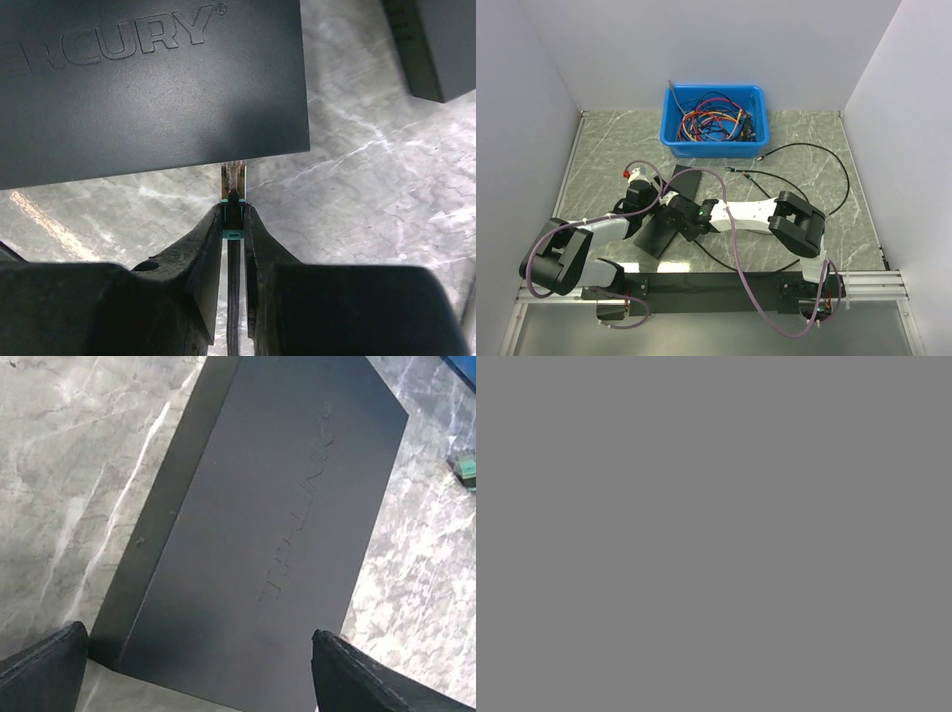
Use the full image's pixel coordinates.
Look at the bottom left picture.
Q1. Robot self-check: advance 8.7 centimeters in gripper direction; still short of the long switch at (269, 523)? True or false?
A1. False.

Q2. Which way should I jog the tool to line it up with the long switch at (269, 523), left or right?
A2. Right.

